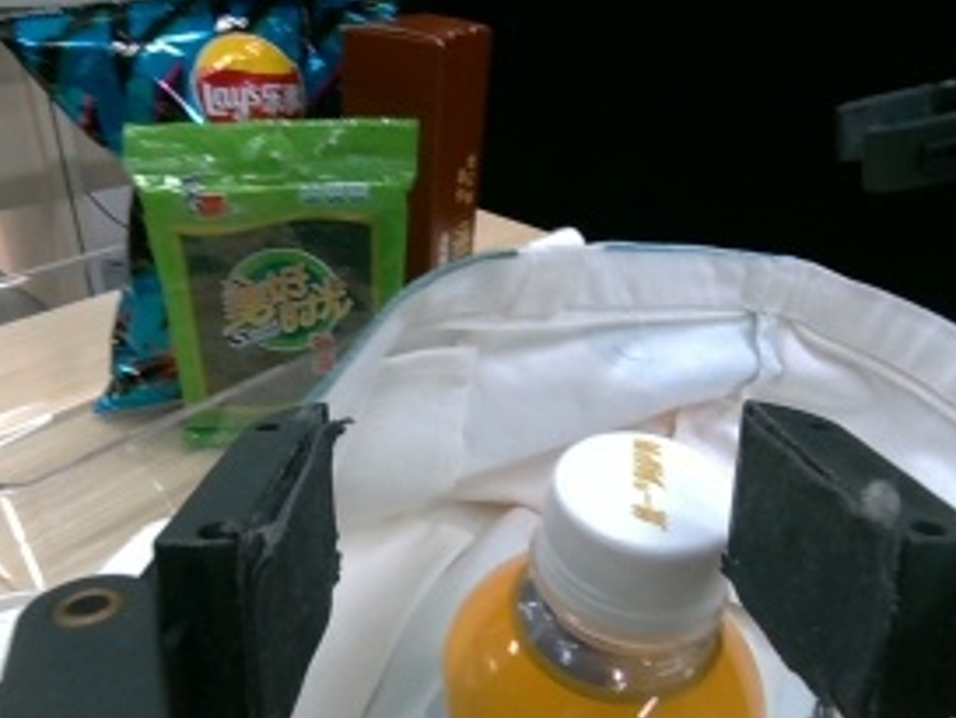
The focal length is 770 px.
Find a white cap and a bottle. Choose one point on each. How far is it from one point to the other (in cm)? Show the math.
White cap: pixel (628, 548), depth ≈ 11.4 cm
Bottle: pixel (604, 674), depth ≈ 12.3 cm
Gap across the image ≈ 2.2 cm
Depth gap = 12.3 − 11.4 = 0.9 cm
Straight-line distance = √(gap across the image² + depth gap²) = √(2.2² + 0.9²) = 2.4 cm
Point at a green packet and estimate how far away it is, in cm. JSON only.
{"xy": [271, 194], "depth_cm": 31.3}
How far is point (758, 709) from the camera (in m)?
0.137
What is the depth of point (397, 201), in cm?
32.7
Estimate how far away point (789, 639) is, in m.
0.086
